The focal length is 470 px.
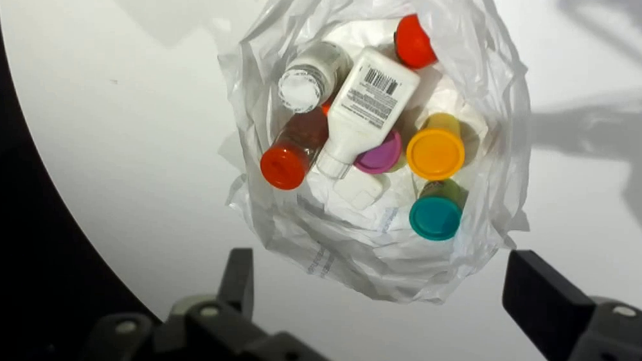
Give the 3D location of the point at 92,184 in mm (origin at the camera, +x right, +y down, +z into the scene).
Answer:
(-356, 5, 714)

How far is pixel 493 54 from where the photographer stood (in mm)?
392

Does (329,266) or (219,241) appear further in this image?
(219,241)

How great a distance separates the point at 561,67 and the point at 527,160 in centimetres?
9.1

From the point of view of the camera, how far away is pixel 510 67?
1.322ft

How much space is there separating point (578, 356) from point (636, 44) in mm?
390

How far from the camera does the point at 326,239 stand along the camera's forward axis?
535 mm

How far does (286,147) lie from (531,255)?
294 mm

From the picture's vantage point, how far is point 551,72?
0.427 m

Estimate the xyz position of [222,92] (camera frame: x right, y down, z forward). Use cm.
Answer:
(-11.6, -10.2, 55.0)

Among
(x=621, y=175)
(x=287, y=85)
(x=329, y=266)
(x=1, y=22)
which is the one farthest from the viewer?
(x=1, y=22)

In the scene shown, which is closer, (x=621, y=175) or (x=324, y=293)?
(x=621, y=175)

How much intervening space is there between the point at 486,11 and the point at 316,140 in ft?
0.581

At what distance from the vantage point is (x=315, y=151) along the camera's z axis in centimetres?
44.8

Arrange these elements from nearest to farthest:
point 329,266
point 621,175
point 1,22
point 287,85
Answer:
point 287,85, point 621,175, point 329,266, point 1,22

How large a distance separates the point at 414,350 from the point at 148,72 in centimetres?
52.3

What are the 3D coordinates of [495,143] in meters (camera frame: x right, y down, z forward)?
(0.150, -0.032, 0.420)

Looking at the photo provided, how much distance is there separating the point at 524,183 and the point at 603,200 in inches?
2.86

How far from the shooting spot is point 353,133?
0.431 metres

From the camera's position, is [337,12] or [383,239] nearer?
[337,12]

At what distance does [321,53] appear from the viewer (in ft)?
1.368

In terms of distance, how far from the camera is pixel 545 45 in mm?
418

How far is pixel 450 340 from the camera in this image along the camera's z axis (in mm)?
646
